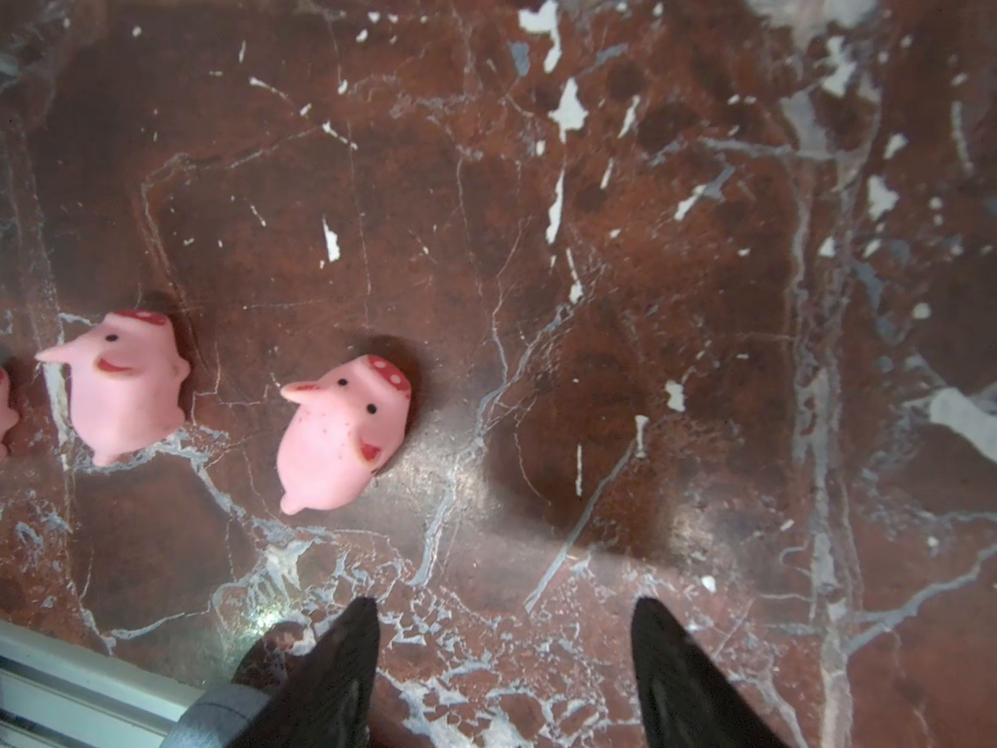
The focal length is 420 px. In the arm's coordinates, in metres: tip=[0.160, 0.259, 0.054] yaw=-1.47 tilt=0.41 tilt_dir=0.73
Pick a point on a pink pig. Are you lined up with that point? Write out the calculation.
Pink pig: pixel (343, 437)
Where the gripper would land: (530, 520)
Gap right in the image ≈ -0.049 m
Gap up in the image ≈ 0.031 m
Image right, in the arm's axes = (cos(yaw), sin(yaw)) = (cos(-1.47), sin(-1.47)) = (0.101, -0.995)
Image up, in the arm's axes = (-sin(yaw), cos(yaw)) = (0.995, 0.101)
Move = gap right × image right + gap up × image up = -0.049 × (0.101, -0.995) + 0.031 × (0.995, 0.101) = (0.026, 0.052) m
Target = tip + move = (0.160, 0.259) + (0.026, 0.052) = (0.186, 0.311) m
Distance to move = √(0.026² + 0.052²) = 0.058 m
Lined up (within 0.02 m)? 0.058 ≥ 0.02, so no
